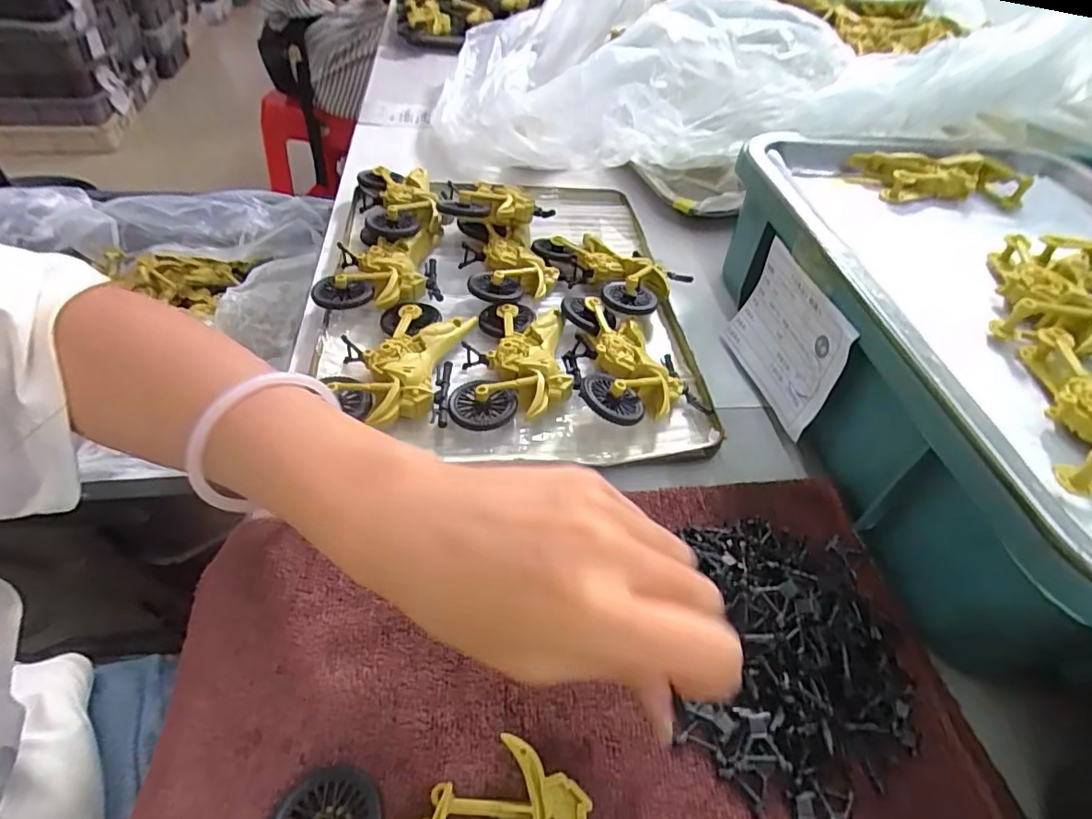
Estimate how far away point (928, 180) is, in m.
0.36
